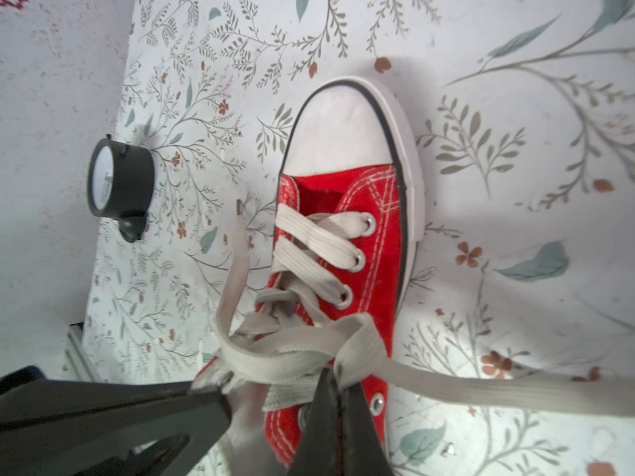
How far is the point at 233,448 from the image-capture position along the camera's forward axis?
120 mm

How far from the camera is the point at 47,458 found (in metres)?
0.087

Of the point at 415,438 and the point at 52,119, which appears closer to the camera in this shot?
the point at 415,438

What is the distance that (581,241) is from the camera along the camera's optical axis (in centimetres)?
10.3

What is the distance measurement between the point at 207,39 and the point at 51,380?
0.977ft

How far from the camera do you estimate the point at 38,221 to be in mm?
448

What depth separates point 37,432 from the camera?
0.089 m

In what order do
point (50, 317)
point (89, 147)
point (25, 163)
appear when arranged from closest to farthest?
point (25, 163) < point (89, 147) < point (50, 317)

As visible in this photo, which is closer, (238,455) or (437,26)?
(238,455)

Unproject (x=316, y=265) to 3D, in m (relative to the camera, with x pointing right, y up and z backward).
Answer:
(0.000, -0.012, -0.123)

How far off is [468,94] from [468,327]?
111 millimetres

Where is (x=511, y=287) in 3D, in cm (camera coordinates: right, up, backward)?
(9.1, -2.2, -11.8)

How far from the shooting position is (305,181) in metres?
0.145

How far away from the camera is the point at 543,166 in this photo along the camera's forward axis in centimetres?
11.1

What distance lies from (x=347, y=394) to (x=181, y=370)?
269mm

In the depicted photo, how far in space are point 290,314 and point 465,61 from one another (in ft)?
0.491

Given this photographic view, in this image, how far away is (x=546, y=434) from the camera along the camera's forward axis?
10.8cm

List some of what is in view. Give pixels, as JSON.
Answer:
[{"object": "white lace", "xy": [292, 359]}]
